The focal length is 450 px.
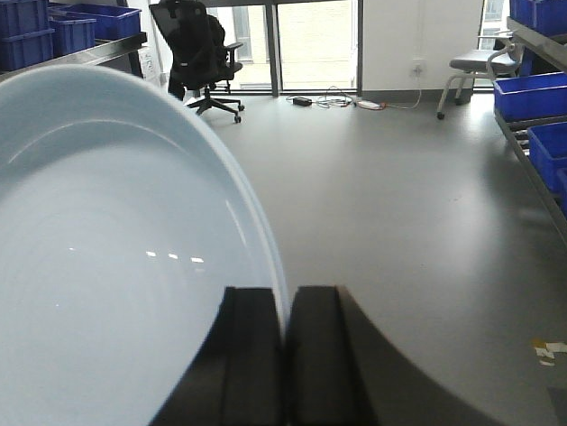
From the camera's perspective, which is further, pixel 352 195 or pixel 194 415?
pixel 352 195

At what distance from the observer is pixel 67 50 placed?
2.416 meters

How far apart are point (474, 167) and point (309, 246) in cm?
124.4

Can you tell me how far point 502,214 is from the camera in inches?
83.20

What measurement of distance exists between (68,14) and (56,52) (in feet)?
1.721

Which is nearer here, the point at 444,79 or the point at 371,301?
the point at 371,301

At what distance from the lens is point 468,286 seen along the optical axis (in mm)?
1675

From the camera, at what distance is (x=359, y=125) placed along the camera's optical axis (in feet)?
11.300

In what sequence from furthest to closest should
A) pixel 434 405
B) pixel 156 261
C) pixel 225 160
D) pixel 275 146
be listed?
1. pixel 275 146
2. pixel 156 261
3. pixel 225 160
4. pixel 434 405

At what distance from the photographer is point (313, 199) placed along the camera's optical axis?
2.399m

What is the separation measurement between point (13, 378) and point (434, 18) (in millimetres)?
4058

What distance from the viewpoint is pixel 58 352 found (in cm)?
16.0

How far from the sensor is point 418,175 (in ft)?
8.406

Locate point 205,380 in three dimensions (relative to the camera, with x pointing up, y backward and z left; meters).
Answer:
(-0.029, -0.079, 0.014)

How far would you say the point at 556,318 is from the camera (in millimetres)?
1501

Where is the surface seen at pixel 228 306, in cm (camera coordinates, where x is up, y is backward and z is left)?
(-2.1, -10.2, 1.3)

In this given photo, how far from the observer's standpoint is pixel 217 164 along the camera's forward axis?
0.456ft

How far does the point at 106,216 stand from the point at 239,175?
5.8cm

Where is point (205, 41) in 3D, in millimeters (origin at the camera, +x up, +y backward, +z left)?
(1363, -3484, 625)

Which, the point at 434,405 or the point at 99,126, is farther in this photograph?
the point at 99,126

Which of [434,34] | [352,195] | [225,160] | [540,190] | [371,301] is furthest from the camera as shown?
[434,34]

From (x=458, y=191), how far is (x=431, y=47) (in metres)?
1.901

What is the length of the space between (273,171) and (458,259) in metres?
1.301
